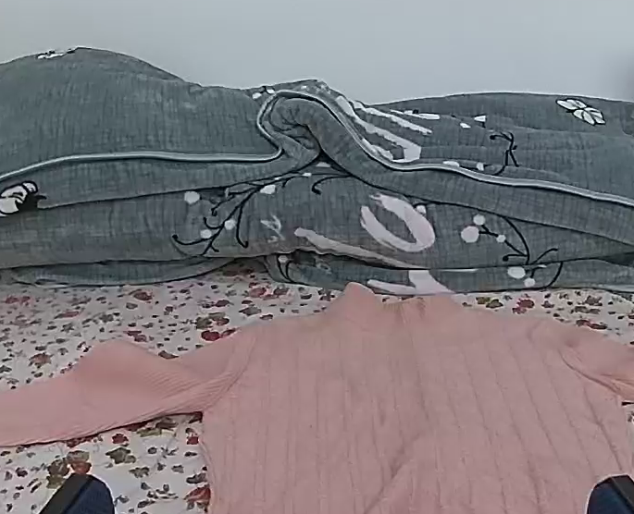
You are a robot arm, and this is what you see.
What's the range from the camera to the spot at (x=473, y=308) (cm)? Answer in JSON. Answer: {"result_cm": 67.6}
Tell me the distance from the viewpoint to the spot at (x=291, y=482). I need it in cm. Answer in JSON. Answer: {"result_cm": 40.3}
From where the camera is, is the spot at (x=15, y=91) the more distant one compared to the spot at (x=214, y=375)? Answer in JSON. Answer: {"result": true}
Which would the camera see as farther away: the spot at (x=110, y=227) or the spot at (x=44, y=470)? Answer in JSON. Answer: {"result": "spot at (x=110, y=227)"}
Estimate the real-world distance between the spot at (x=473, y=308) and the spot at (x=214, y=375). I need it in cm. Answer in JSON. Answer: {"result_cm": 32.5}
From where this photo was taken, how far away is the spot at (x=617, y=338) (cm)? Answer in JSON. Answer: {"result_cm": 58.8}
